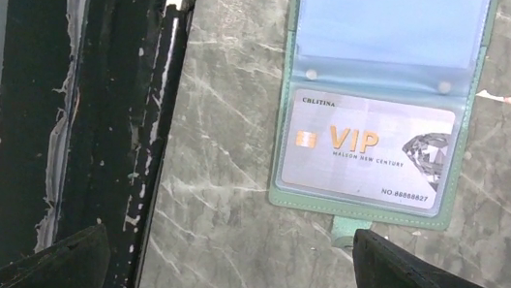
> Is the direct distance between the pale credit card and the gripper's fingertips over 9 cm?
Yes
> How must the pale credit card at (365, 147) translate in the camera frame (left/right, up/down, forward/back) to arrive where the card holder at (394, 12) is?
1.1 cm to the right, 6.9 cm up, 1.7 cm back
